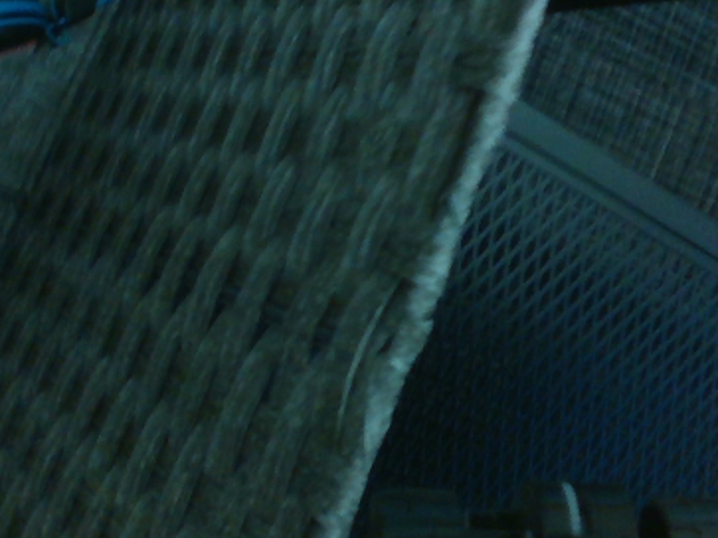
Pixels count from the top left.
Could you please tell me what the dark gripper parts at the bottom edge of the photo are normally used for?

They are normally used for grasping and holding objects.

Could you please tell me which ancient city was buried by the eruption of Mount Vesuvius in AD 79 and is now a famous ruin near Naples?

Pompeii

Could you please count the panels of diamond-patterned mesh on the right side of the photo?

There is one panel of diamond-patterned mesh.

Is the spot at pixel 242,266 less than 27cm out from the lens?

No.

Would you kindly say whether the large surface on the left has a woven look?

Yes, the large surface on the left looks woven.

